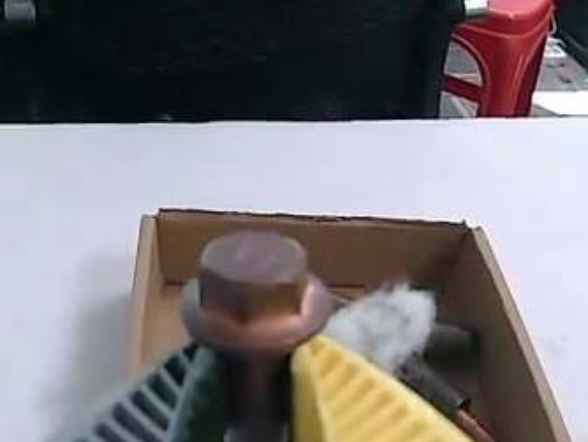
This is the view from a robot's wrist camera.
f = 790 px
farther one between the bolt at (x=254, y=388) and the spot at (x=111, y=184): spot at (x=111, y=184)
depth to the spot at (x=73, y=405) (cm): 32
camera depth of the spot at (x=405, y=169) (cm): 45
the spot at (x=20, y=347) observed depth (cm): 34
